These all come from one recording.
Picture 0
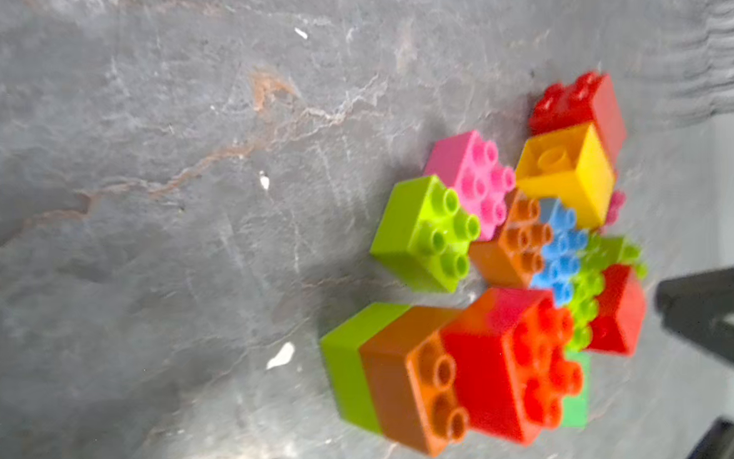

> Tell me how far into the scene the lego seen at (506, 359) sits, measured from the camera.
121 millimeters
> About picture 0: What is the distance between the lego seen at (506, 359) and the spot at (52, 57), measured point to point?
136 millimeters
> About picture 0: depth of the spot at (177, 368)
108 millimeters
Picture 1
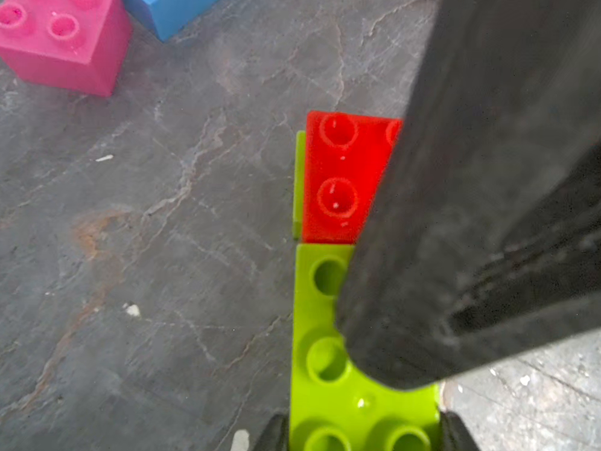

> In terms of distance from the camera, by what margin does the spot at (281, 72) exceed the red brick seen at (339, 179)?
78 millimeters
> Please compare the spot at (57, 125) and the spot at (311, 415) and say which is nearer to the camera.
The spot at (311, 415)
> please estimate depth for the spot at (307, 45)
177 millimeters
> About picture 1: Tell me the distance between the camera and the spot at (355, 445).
82 millimeters
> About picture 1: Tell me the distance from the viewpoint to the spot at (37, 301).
146 millimeters
